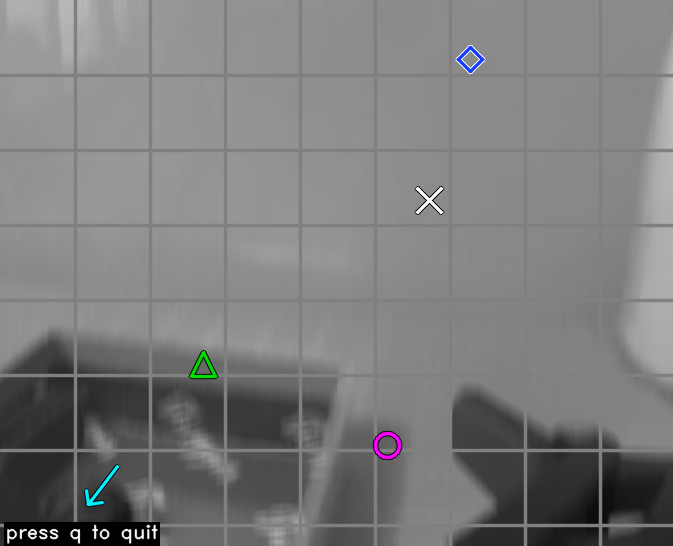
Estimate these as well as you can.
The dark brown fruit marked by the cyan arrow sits 0.231 meters from the camera.
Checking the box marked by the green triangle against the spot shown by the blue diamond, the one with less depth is the box marked by the green triangle.
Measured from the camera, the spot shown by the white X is 0.457 meters away.
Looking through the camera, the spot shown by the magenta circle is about 0.320 meters away.
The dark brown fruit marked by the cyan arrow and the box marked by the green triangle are 0.095 meters apart.
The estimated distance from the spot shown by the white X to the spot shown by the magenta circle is 0.204 meters.
